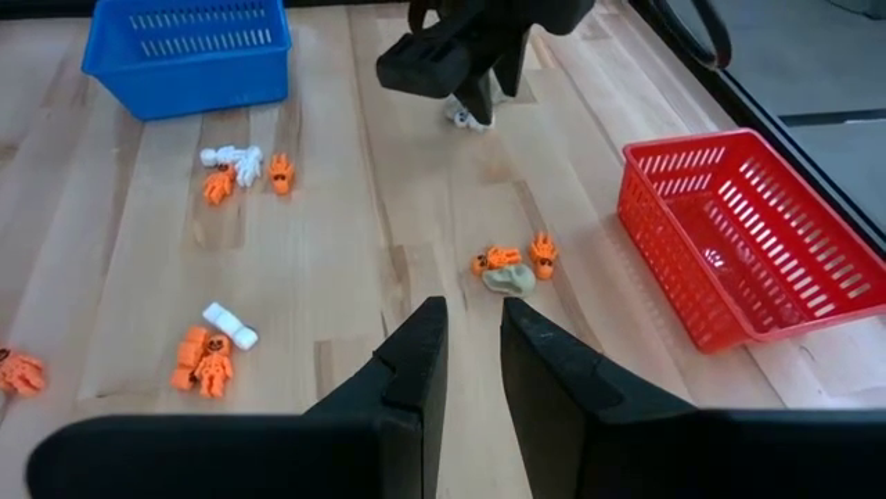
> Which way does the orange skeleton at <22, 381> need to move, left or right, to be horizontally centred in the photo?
right
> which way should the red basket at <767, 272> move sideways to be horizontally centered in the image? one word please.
left
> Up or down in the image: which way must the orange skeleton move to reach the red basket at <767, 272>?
up
